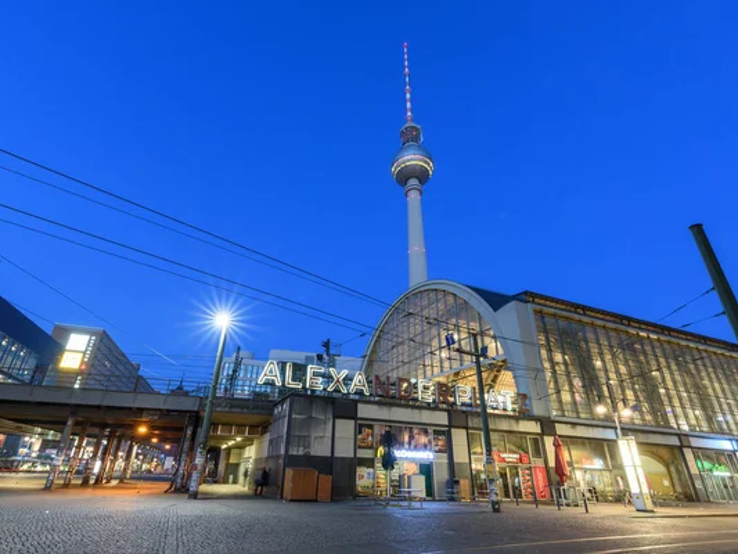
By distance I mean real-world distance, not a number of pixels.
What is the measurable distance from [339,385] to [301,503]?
323 inches

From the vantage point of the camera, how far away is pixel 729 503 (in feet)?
111

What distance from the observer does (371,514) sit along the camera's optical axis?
15246 mm

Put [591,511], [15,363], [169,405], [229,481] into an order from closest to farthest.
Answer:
[591,511], [169,405], [229,481], [15,363]

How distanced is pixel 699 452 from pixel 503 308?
22.3m

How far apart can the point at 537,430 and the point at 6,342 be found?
91619 mm

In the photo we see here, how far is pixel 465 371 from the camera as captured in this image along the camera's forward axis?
41.7 m

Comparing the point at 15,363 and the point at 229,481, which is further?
the point at 15,363

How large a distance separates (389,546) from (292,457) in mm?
16456

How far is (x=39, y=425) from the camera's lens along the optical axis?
38905mm

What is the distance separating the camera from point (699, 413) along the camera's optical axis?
41.1 meters

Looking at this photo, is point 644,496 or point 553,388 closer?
point 644,496

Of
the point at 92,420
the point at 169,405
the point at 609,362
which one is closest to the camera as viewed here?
the point at 169,405

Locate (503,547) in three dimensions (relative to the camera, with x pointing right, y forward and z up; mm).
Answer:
(2795, 8410, -5668)

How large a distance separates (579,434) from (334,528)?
29173mm

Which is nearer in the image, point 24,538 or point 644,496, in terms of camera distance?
point 24,538

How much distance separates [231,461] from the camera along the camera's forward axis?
1945 inches

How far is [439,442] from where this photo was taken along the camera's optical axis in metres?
28.2

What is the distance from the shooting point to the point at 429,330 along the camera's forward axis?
45779 mm

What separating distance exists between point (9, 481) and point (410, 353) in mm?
39785

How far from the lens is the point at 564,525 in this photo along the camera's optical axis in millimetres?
13221

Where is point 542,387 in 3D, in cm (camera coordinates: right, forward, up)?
(1437, 3366, -925)

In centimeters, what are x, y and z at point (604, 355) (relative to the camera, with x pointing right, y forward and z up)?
(2247, 3882, -758)
